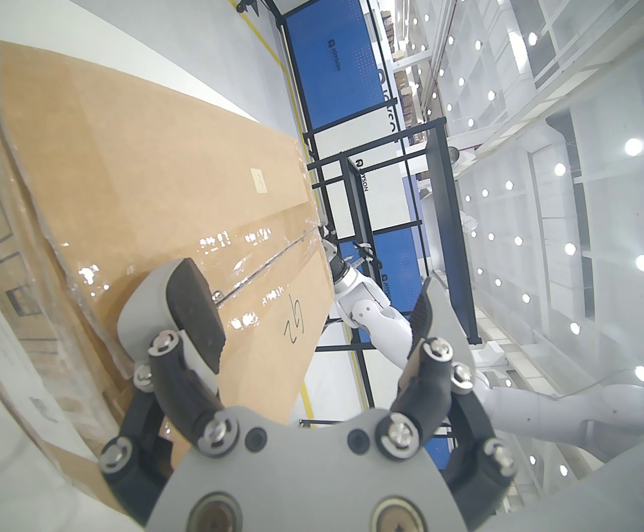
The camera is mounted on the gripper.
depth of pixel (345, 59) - 2693 millimeters.
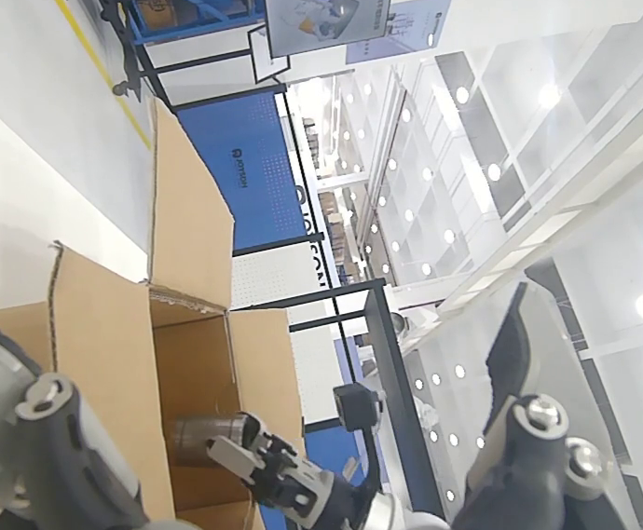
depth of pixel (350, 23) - 2967 millimeters.
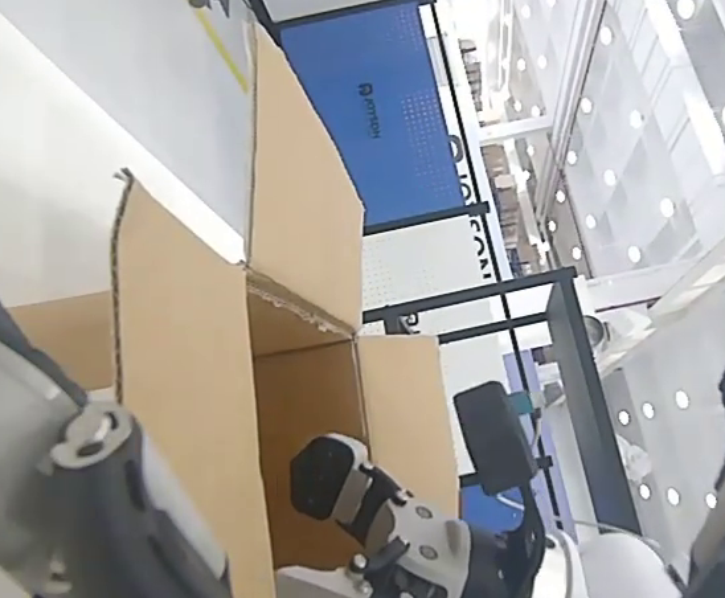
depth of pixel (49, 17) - 1604 millimeters.
